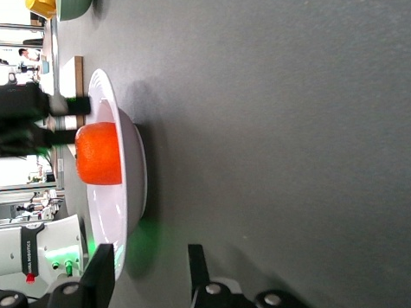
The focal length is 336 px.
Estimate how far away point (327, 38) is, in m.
0.115
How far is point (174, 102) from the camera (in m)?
0.246
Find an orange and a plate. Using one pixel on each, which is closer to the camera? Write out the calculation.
Orange: pixel (99, 153), depth ≈ 31.2 cm
Plate: pixel (130, 165), depth ≈ 26.4 cm
Compare the depths: 26.4 < 31.2
Closer to the camera: plate
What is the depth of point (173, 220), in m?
0.255
